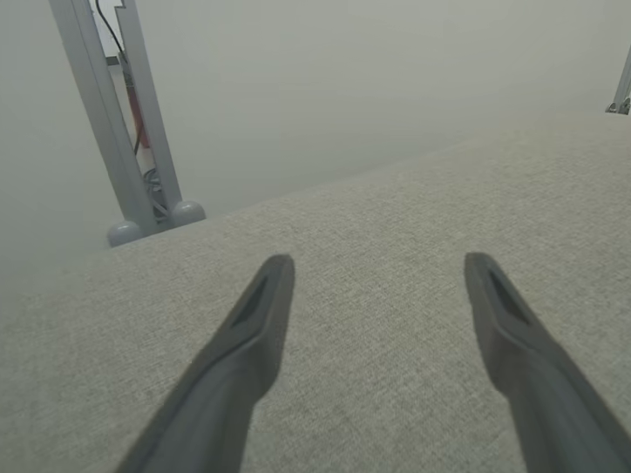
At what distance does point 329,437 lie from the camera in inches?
5.87

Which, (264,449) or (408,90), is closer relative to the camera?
(264,449)

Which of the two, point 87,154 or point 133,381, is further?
point 87,154

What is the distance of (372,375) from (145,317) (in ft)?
0.378

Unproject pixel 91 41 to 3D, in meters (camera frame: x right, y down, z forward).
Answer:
(-0.225, -0.199, 0.469)

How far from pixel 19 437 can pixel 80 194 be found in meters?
0.411

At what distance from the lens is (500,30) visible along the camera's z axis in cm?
68.7

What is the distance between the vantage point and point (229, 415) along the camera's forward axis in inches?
2.75

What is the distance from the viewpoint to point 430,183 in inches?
12.84

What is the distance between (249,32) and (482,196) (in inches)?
14.77

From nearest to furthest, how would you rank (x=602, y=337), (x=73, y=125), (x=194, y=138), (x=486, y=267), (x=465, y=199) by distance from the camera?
(x=486, y=267) < (x=602, y=337) < (x=465, y=199) < (x=73, y=125) < (x=194, y=138)

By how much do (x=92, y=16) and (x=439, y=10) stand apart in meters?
0.455

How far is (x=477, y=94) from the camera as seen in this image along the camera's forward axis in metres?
0.731

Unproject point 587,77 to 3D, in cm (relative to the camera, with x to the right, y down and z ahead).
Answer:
(59.5, -35.3, 84.2)

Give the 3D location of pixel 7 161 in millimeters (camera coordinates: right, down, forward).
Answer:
(-309, -76, 479)

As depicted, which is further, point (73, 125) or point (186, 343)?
point (73, 125)

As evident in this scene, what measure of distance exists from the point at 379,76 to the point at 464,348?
21.31 inches

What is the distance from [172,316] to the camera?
0.215 meters

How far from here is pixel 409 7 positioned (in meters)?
0.597

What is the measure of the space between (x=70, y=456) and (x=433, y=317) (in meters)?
0.147

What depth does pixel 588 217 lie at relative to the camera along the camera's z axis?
26.0 cm

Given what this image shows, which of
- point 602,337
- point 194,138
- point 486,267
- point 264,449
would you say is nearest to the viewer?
point 486,267

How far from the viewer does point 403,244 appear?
248 millimetres
